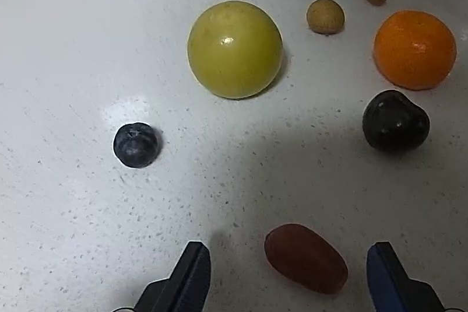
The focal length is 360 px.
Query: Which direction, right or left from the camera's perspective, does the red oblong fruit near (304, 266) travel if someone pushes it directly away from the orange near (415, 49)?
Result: Left
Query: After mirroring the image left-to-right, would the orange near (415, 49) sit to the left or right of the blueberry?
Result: Left
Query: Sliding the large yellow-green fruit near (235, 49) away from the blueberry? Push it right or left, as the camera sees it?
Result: Right
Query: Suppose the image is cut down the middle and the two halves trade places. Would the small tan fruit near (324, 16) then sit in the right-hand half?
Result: No
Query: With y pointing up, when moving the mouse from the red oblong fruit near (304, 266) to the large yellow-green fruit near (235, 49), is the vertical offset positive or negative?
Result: Positive
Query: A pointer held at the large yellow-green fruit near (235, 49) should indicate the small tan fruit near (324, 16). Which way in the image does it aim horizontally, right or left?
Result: Right
